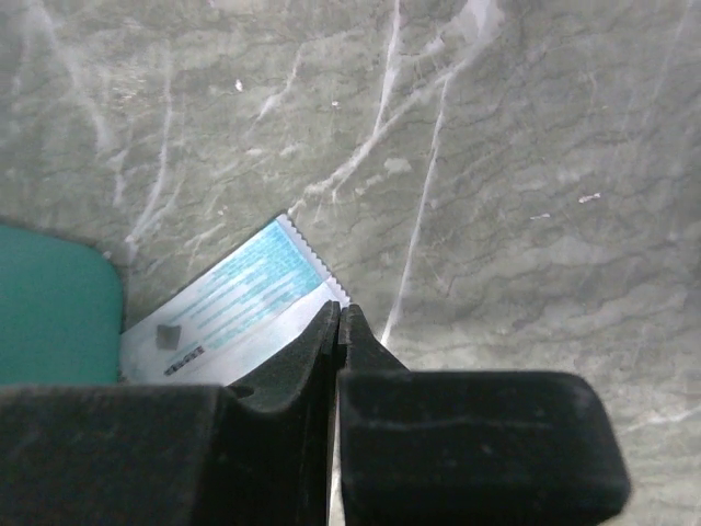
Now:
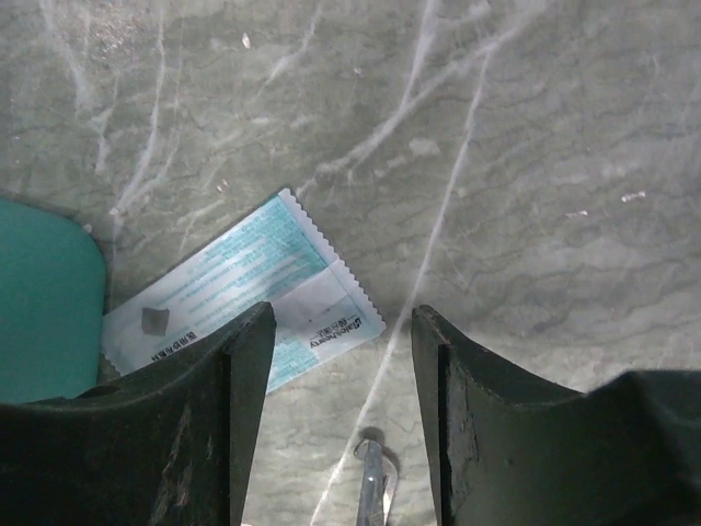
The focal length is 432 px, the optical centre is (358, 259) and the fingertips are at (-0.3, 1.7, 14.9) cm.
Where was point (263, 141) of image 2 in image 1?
[257, 169]
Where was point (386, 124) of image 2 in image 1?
[362, 147]
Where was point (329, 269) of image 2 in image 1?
[323, 285]
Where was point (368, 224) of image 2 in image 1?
[353, 237]
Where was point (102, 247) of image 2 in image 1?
[119, 271]
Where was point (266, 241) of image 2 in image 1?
[266, 261]
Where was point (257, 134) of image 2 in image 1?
[252, 163]
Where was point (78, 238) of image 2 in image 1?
[98, 264]
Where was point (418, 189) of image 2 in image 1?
[395, 202]
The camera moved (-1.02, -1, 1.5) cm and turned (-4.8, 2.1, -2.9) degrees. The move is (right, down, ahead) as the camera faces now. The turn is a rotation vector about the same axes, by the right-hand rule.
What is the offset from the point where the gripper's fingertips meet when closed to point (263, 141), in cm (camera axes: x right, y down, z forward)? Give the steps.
Same point in image 1: (257, 169)
Lens distortion: small
With the camera's turn undone = (257, 169) rotated by (4.8, -2.1, 2.9) degrees = (244, 124)
Shift in x = 244 - 263 = -19 px
Pixels from centre = 244 - 358 = -114 px
Depth = (focal length * move right - pixels from centre * move ahead) / shift = (432 * (-1.02) - (-114) * 1.5) / (-19) = (-440.64 - (-171)) / (-19) = -269.64 / (-19) = 14.2 cm
Right of the camera = (x - centre x) * depth / focal length = (263 - 358) * 14.2 / 432 = -3.1 cm
Down from the camera = (y - centre y) * depth / focal length = (141 - 259) * 14.2 / 432 = -3.9 cm
Offset = (right, down, depth) - fingertips = (-3.1, -3.9, 14.2) - (-0.3, 1.7, 14.9) = (-2.8, -5.6, -0.7) cm
Would the fingertips close on that exact spot? no
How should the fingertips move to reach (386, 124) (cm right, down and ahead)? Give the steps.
Same point in image 1: (362, 147)
Lens distortion: small
With the camera's turn undone = (362, 147) rotated by (4.8, -2.1, 2.9) degrees = (353, 107)
Shift in x = 353 - 386 = -33 px
Pixels from centre = 353 - 358 = -5 px
Depth = (focal length * move right - pixels from centre * move ahead) / shift = (432 * (-1.02) - (-5) * 1.5) / (-33) = (-440.64 - (-7.5)) / (-33) = -433.14 / (-33) = 13.1 cm
Right of the camera = (x - centre x) * depth / focal length = (386 - 358) * 13.1 / 432 = 0.8 cm
Down from the camera = (y - centre y) * depth / focal length = (124 - 259) * 13.1 / 432 = -4.1 cm
Offset = (right, down, depth) - fingertips = (0.8, -4.1, 13.1) - (-0.3, 1.7, 14.9) = (1.1, -5.8, -1.8) cm
Would the fingertips close on that exact spot? no
